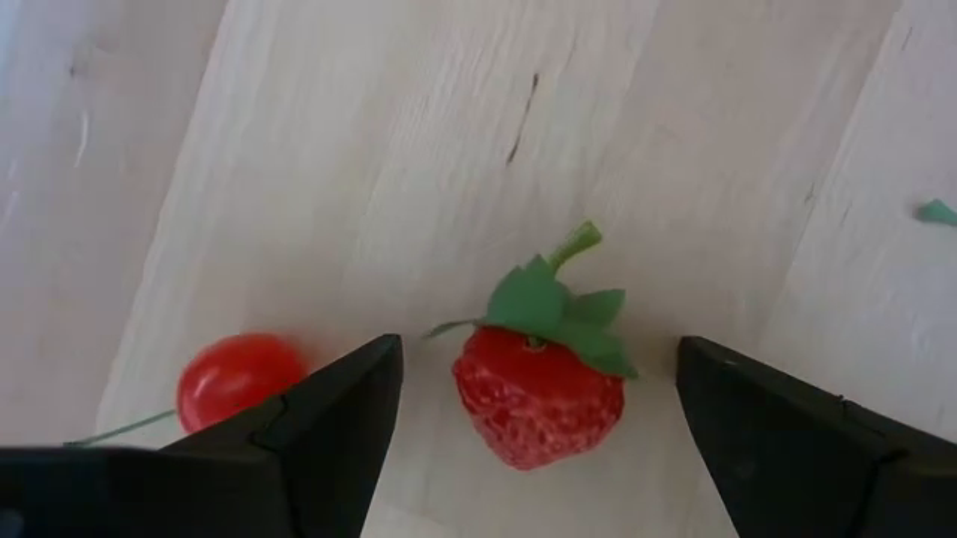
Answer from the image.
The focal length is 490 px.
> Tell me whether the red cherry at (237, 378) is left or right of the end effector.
For the red cherry at (237, 378), it's left.
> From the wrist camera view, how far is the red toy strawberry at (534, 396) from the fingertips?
0.9 inches from the fingertips.
